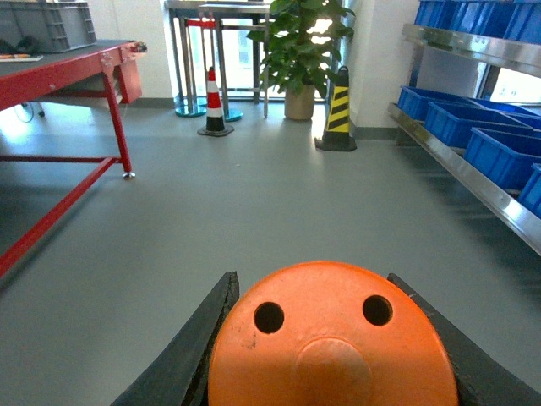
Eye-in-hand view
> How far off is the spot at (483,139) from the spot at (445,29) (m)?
Around 0.872 m, point to point.
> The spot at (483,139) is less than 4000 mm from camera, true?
Yes
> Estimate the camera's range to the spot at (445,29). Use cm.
Somewhere near 216.4 cm.
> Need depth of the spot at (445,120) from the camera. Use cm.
214.9 cm.
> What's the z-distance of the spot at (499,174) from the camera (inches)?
Depth: 65.1 in.
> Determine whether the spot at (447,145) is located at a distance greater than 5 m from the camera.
No
